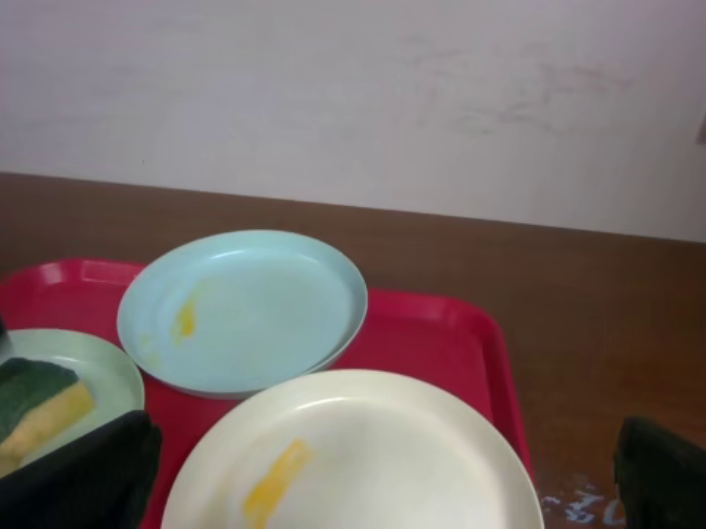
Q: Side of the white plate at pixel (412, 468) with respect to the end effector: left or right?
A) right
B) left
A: A
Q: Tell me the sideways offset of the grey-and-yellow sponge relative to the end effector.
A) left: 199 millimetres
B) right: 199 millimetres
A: A
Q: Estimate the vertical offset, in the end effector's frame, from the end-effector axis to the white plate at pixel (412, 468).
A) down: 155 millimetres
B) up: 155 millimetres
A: A
